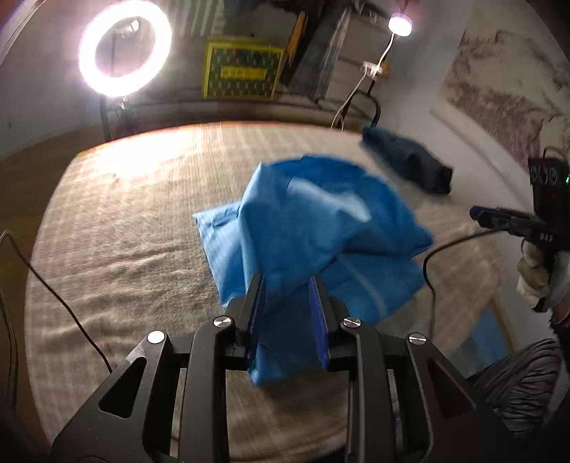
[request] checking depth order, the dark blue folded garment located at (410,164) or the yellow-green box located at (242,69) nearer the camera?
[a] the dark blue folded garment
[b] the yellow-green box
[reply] [a]
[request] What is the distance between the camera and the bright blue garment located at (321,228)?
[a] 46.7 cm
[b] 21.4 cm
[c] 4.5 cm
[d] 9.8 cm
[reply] [b]
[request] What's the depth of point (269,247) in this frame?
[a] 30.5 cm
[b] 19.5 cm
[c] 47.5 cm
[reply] [b]
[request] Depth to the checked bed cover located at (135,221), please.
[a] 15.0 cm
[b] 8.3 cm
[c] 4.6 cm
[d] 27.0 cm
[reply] [d]
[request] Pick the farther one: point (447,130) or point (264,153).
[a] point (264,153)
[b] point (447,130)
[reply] [b]
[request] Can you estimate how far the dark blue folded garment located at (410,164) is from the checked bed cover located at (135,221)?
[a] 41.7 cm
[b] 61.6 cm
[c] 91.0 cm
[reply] [b]
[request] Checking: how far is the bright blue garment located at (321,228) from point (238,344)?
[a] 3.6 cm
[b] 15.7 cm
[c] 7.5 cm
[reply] [b]
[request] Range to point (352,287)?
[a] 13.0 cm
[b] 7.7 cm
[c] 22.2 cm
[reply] [c]
